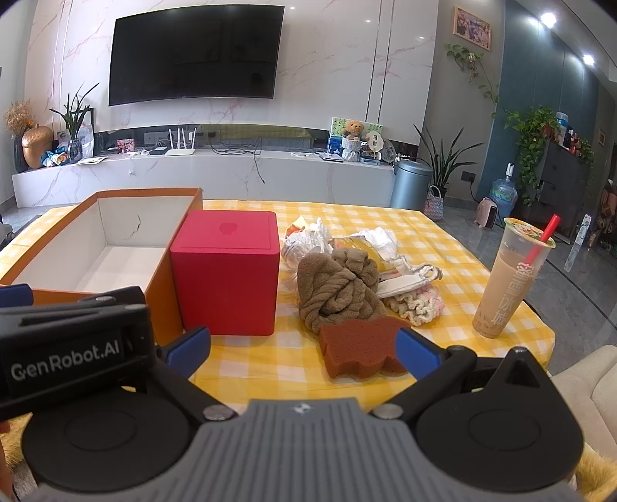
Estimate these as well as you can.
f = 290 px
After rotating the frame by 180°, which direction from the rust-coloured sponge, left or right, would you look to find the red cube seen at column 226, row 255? Right.
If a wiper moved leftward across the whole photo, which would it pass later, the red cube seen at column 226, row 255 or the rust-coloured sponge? The red cube.
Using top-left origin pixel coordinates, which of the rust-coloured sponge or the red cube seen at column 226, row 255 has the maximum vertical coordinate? The rust-coloured sponge.
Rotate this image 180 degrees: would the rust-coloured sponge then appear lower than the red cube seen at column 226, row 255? No.
